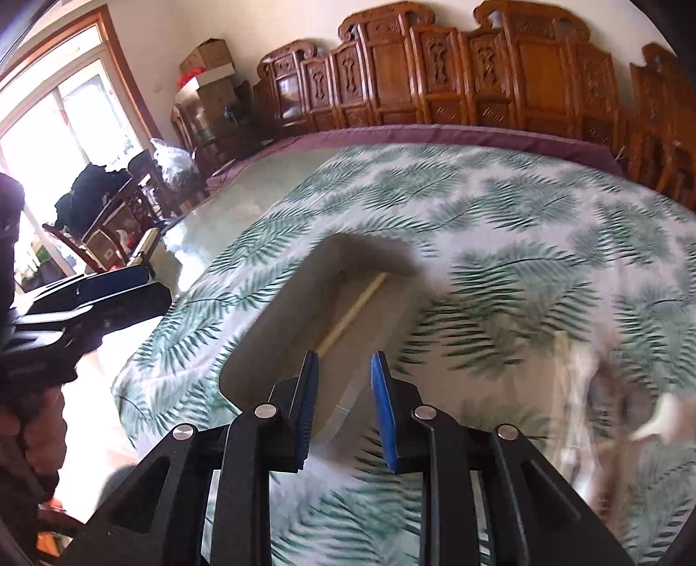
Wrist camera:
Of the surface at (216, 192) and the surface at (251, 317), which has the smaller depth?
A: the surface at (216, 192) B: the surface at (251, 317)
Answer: B
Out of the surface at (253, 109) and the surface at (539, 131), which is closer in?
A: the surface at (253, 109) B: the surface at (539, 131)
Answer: B
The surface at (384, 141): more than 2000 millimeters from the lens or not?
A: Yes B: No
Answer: B
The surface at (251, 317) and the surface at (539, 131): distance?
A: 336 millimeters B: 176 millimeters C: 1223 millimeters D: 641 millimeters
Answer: C
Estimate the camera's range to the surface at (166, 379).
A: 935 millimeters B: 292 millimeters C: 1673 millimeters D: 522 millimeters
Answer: B
